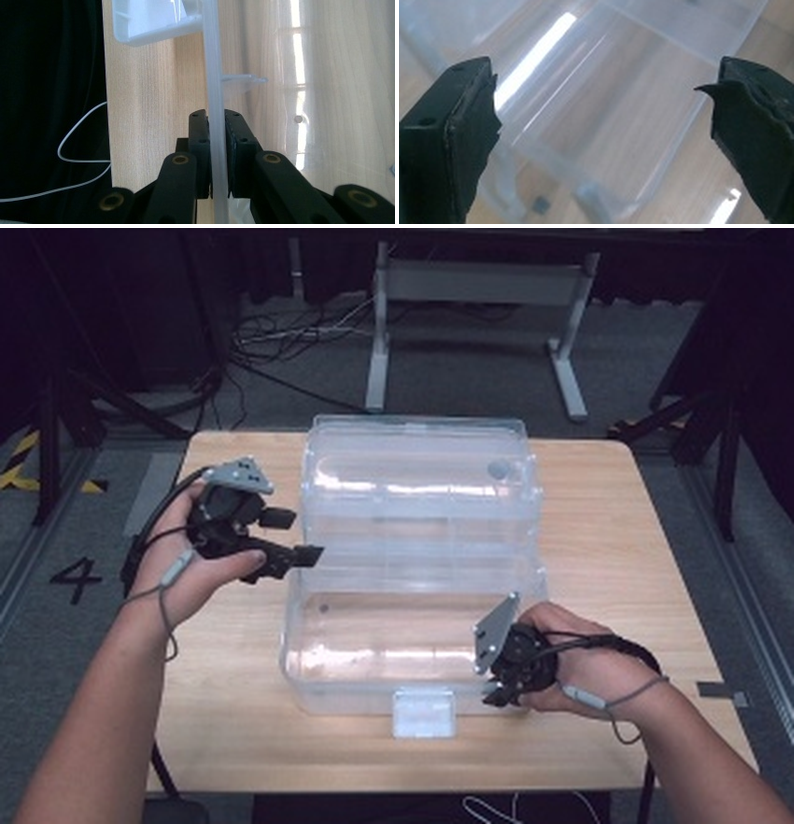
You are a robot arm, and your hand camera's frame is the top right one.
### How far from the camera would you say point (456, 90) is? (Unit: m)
0.085

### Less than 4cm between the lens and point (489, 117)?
no

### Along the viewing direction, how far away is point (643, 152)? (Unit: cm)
30.6

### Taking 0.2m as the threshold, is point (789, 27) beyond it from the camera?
yes

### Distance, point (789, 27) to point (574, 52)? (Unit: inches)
8.7

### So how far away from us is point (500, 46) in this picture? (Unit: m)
0.334

